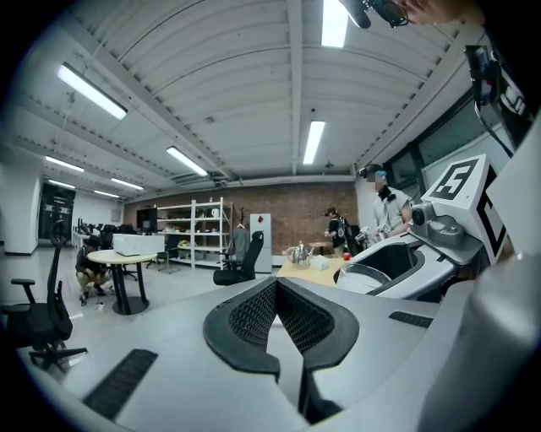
**Roughly how far is pixel 280,253 from pixel 266,171 in the actual scene?
[1] 1.21 meters [2] 10.85 meters [3] 2.52 meters [4] 5.23 meters**
3

**Which is closer: pixel 266,171, pixel 193,162?
[1] pixel 266,171 [2] pixel 193,162**
2

**Depth check: is pixel 181,250 in front of pixel 327,114 from the camera's point of view?
[1] Yes [2] No**
2

**Which would the camera see as farther away: pixel 243,136 or pixel 280,253?
[1] pixel 280,253 [2] pixel 243,136**
1

**Estimate how far from the lens pixel 302,143 is.
[1] 3.66 meters [2] 2.47 meters**
2

**Could you work out the distance between pixel 193,162 and pixel 181,250?
[1] 1.40 meters [2] 2.82 meters**
2

**Can you measure pixel 327,114 to pixel 243,136?
[1] 1.56 meters [2] 2.97 meters**
1

